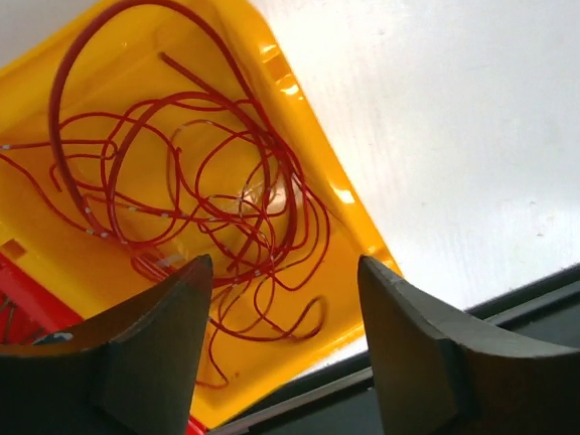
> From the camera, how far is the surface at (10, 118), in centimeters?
About 15.3 cm from the camera.
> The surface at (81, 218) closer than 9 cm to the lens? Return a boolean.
False
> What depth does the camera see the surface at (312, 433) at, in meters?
0.319 m or so.
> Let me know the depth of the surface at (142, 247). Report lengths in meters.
About 0.207 m.
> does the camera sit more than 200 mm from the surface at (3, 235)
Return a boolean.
False
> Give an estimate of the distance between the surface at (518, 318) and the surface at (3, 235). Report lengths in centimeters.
It comes to 34.7 cm.
